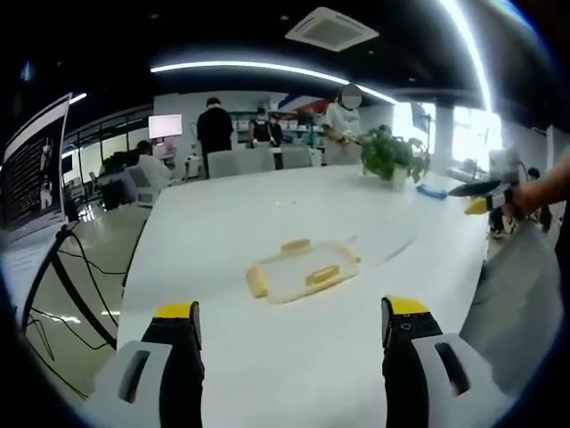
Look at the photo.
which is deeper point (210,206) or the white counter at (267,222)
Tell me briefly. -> Point (210,206), I'd say.
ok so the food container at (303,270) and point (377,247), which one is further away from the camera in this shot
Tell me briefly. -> Point (377,247).
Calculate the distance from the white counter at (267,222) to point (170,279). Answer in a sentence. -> The distance is about 29 centimeters.
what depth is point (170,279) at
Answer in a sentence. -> Its depth is about 28 centimeters.
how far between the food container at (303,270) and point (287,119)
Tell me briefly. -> About 568 centimeters, straight-line.
